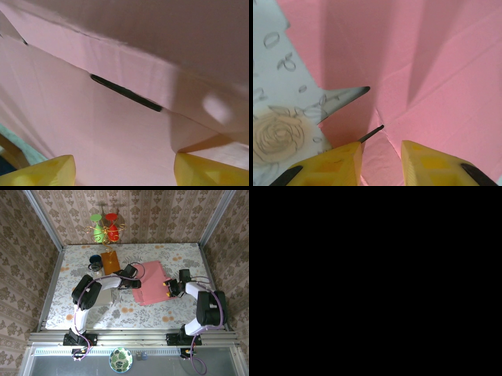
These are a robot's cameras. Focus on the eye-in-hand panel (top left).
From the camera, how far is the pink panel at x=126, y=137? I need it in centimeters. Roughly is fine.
It's 11cm away.

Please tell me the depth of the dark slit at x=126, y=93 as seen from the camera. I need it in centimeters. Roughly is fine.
The dark slit at x=126, y=93 sits about 8cm away.

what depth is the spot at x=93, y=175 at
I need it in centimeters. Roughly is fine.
19cm.

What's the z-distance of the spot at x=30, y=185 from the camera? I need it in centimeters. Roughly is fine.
The depth is 7cm.

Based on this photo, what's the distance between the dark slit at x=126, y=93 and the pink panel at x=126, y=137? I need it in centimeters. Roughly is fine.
Straight line: 3cm.

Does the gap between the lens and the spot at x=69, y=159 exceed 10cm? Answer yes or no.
no

